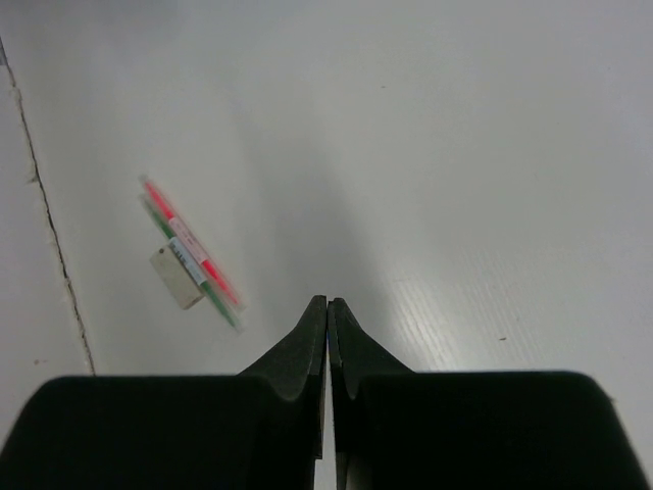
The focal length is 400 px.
The distance between the lens and the beige tag at (x=178, y=279) is 340 millimeters.
The estimated depth of point (x=126, y=232) from the camera is 352 millimeters.
The beige tag at (x=178, y=279) and point (x=110, y=16) sit about 272 millimeters from each other.
From the lens, point (x=112, y=230) is about 354 millimeters away.
Point (x=498, y=280) and point (x=112, y=230) sit about 330 millimeters from each other.
Relative to the camera, point (x=599, y=137) sits at a depth of 321 millimeters.
The straight-line distance between point (x=130, y=412) and point (x=181, y=209) is 342 millimeters.
From the viewpoint of this photo, point (x=110, y=16) is 389 millimeters away.
